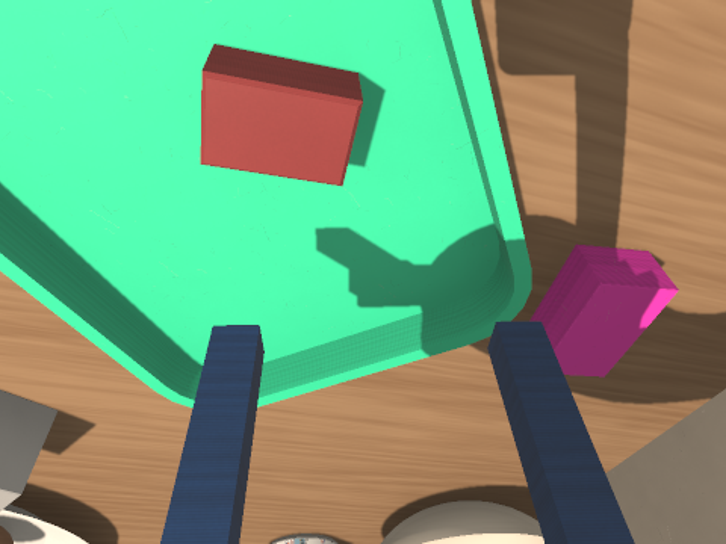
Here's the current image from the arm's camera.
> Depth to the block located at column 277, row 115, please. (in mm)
about 128 mm
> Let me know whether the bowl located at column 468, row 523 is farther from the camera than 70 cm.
no
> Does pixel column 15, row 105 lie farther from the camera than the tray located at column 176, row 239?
no
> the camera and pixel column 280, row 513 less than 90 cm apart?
yes
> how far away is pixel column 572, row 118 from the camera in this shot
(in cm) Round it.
about 16 cm
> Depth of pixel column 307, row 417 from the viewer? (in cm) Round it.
about 28 cm
